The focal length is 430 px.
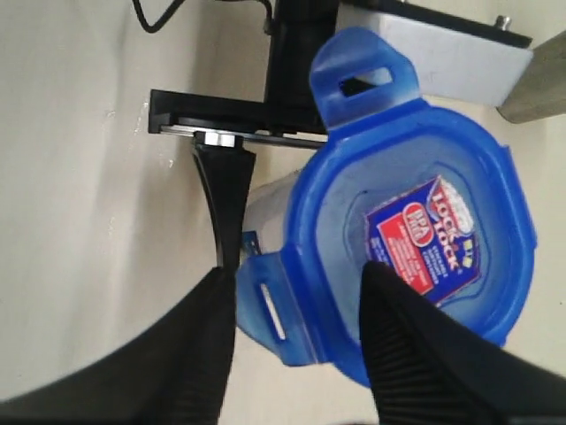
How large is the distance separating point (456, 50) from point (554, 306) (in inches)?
14.60

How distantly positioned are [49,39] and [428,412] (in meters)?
0.285

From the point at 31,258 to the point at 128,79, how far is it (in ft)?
0.402

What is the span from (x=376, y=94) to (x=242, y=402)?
0.231 metres

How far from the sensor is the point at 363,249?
129 millimetres

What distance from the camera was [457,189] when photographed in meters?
0.144

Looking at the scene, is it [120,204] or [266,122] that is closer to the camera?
[266,122]

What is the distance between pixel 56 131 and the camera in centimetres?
25.9

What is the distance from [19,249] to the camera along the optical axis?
243 mm

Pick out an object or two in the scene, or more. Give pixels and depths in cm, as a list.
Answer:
- blue lid (336, 222): 12.7 cm

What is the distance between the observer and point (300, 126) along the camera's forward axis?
19.4 cm

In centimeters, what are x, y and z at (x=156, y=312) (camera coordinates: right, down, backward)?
(-7.8, 7.3, -27.0)

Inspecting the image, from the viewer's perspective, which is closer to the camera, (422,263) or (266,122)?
(422,263)

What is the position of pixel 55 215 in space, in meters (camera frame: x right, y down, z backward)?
(-0.130, 0.012, -0.253)

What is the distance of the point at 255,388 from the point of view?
0.956 ft

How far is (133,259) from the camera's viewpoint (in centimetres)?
26.7

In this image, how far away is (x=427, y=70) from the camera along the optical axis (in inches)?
6.28

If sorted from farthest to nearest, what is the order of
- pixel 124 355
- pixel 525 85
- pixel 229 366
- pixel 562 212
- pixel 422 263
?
pixel 562 212 → pixel 525 85 → pixel 422 263 → pixel 229 366 → pixel 124 355
